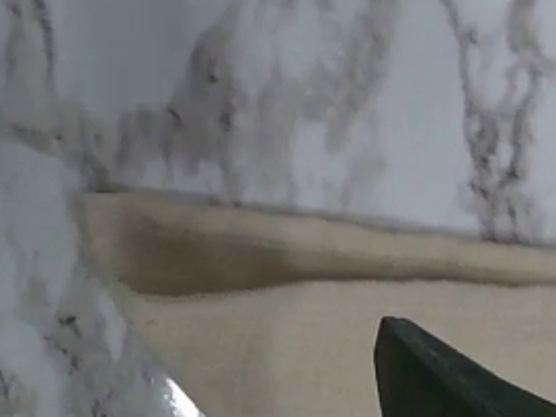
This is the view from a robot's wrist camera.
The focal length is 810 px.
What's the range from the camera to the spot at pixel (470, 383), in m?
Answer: About 0.111 m.
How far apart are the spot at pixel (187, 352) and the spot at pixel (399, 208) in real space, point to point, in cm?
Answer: About 6.2 cm.
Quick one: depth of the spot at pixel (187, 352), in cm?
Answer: About 19.3 cm.
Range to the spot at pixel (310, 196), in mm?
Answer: About 189 mm.
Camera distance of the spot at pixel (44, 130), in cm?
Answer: About 16.2 cm.
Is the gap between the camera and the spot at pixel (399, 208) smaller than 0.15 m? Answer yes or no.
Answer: No.
